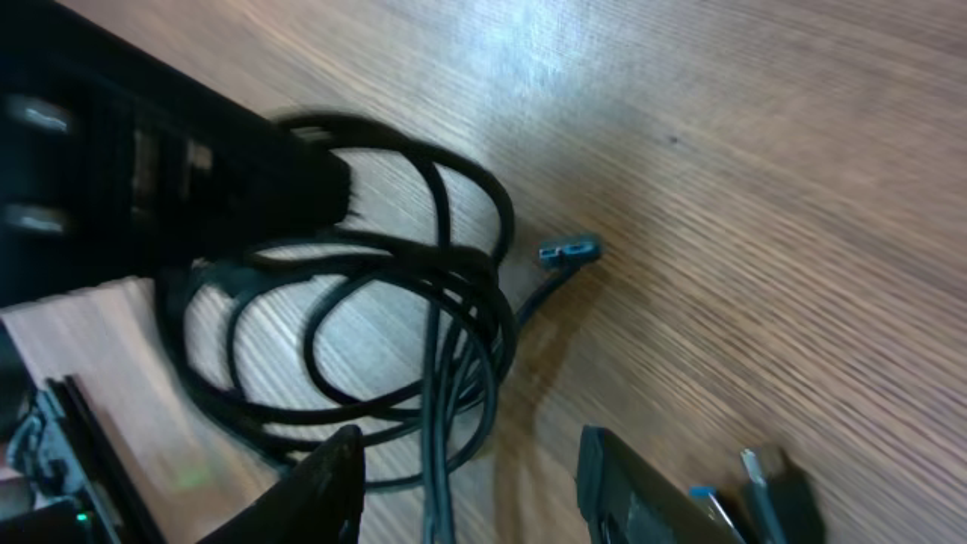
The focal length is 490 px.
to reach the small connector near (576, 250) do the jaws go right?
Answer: yes
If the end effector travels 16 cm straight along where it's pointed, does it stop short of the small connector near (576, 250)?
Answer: no
